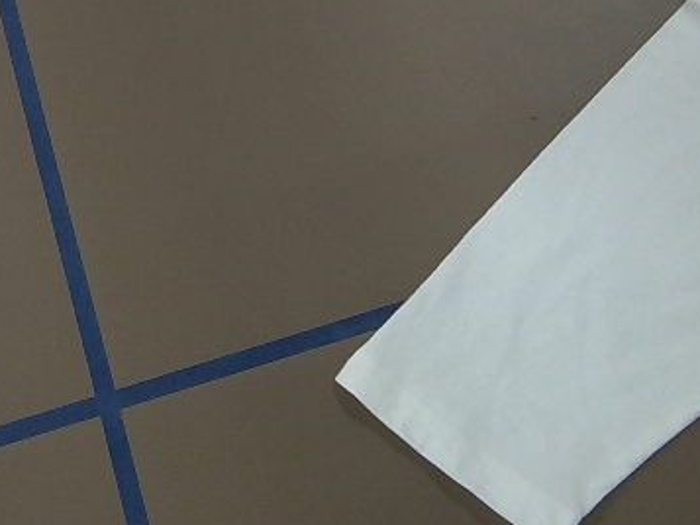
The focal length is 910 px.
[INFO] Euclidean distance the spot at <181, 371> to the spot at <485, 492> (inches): 6.2
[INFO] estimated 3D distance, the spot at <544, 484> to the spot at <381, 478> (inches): 3.0
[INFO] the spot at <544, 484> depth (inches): 17.5
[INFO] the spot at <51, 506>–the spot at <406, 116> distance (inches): 10.6
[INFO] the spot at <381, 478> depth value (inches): 17.3
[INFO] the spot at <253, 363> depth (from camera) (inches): 17.8
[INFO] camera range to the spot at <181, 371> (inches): 17.6
